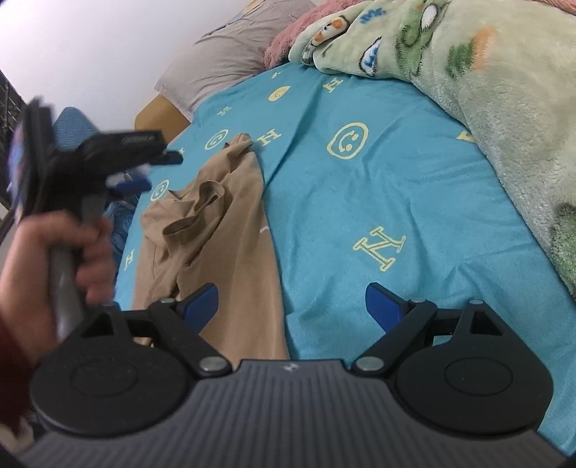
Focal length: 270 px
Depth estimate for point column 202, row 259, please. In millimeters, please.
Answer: 305 millimeters
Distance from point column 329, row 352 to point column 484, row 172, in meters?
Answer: 0.214 meters
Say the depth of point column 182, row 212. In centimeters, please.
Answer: 36.4 centimeters
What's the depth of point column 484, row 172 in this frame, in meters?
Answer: 0.206 meters
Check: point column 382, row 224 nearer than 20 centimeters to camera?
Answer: No
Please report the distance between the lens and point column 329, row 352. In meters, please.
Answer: 0.184 meters
